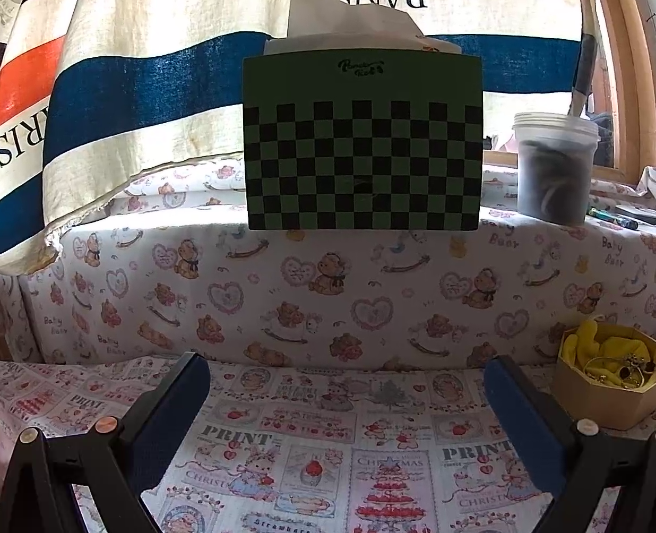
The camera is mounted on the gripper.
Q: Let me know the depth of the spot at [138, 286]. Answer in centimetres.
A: I'd say 29.1 centimetres.
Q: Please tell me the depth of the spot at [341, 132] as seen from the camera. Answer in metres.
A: Approximately 0.207 metres.
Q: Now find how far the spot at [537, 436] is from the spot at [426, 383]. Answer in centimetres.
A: About 21.5 centimetres.
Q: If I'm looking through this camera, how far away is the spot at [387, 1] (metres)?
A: Somewhere near 0.259 metres.
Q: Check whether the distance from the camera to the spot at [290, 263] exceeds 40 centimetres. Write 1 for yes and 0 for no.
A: 0
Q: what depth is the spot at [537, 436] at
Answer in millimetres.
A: About 62 millimetres.
